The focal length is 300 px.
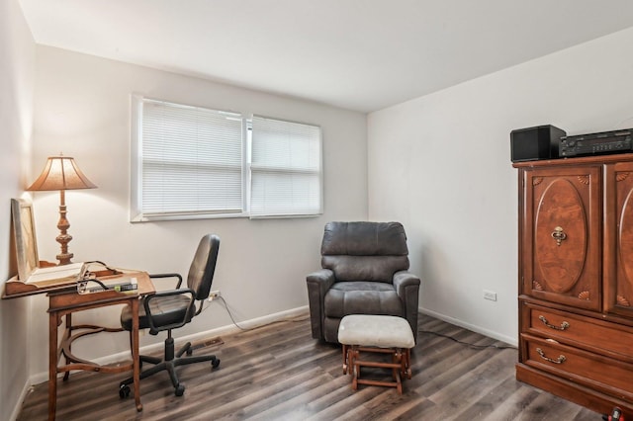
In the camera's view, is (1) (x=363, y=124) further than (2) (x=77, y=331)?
Yes

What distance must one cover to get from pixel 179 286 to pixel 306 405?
1.43m

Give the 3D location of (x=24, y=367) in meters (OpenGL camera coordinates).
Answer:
(-2.02, -1.09, -2.11)

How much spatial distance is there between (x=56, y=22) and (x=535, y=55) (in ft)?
11.9

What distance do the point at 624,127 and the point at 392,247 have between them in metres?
2.00

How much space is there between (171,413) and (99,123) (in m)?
2.26

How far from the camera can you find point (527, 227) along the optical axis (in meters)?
2.21

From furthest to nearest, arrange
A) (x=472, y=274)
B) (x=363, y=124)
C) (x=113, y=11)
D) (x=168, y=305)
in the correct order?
1. (x=363, y=124)
2. (x=472, y=274)
3. (x=168, y=305)
4. (x=113, y=11)

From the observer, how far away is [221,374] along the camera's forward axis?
7.77 ft

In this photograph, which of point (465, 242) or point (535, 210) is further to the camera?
point (465, 242)

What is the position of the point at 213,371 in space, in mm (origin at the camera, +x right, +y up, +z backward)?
(-818, -1272, -2410)

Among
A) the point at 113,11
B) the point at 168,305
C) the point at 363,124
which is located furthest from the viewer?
the point at 363,124

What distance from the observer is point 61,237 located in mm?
2154

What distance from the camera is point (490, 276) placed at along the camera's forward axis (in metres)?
2.95

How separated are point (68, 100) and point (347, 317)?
2775 mm

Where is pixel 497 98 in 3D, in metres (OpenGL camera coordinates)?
(1.71, 1.06, -2.87)

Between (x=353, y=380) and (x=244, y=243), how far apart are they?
1701 millimetres

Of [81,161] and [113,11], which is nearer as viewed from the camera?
[113,11]

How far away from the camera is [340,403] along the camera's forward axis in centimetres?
200

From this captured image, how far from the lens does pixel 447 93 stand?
3.28 metres

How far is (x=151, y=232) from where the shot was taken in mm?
2713

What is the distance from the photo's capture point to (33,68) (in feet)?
7.32

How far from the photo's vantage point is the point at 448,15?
200 centimetres
